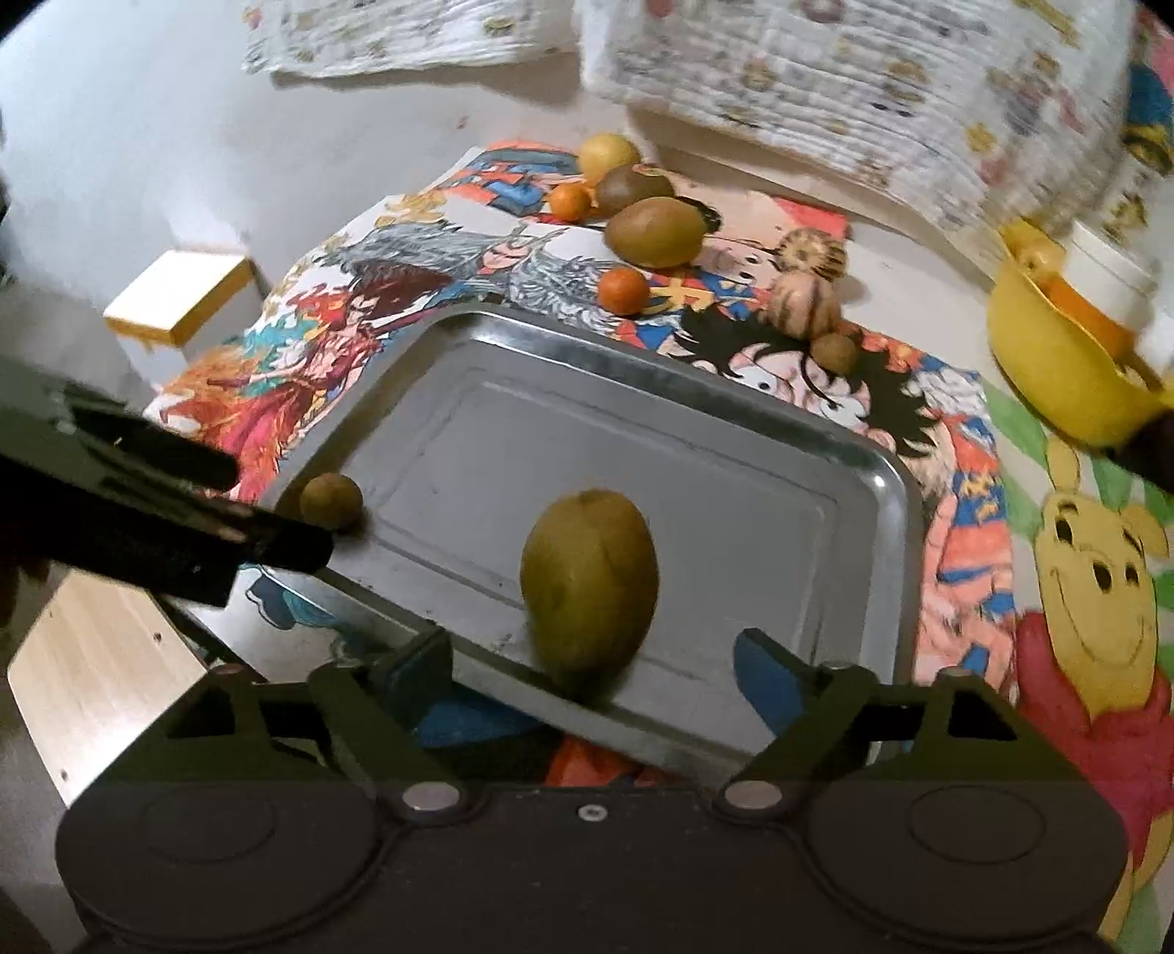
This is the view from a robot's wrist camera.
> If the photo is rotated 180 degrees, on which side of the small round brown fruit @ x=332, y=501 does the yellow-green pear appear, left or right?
Left.
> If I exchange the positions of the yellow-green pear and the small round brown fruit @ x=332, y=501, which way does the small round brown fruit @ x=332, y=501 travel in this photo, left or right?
Right.
